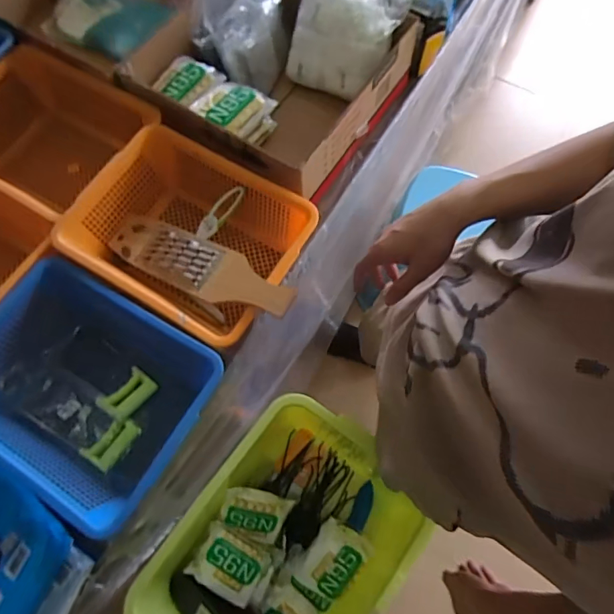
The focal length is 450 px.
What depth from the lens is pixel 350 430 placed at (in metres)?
0.872

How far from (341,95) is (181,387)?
0.688 meters

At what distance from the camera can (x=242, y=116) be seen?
0.867 metres

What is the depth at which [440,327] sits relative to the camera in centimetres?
42.1

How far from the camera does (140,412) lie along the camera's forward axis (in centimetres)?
75.1

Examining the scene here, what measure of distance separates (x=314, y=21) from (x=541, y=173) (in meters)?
0.668

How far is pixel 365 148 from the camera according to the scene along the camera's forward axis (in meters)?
0.937

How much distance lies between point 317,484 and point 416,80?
3.146ft

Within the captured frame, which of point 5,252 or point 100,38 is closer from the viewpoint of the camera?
point 5,252

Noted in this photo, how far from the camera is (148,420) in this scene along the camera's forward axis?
75.6 cm

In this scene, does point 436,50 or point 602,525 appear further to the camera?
point 436,50

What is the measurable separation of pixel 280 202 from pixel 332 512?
737 millimetres

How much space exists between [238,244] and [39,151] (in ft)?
1.579

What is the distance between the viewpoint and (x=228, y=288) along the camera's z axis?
68.6 centimetres

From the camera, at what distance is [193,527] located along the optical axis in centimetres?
92.1

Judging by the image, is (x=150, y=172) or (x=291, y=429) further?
(x=291, y=429)

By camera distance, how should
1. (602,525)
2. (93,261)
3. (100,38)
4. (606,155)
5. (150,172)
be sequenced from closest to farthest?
(602,525)
(606,155)
(93,261)
(150,172)
(100,38)

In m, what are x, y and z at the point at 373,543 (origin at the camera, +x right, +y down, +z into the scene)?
(0.147, 0.521, 0.984)

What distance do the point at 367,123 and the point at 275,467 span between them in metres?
0.824

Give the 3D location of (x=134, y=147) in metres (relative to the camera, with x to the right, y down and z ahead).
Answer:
(-0.305, -0.282, 0.792)

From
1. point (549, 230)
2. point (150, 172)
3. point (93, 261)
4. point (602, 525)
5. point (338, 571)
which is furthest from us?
point (338, 571)

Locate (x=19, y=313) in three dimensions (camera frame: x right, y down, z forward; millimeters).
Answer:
(-488, 11, 758)

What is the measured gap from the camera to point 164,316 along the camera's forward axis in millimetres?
695
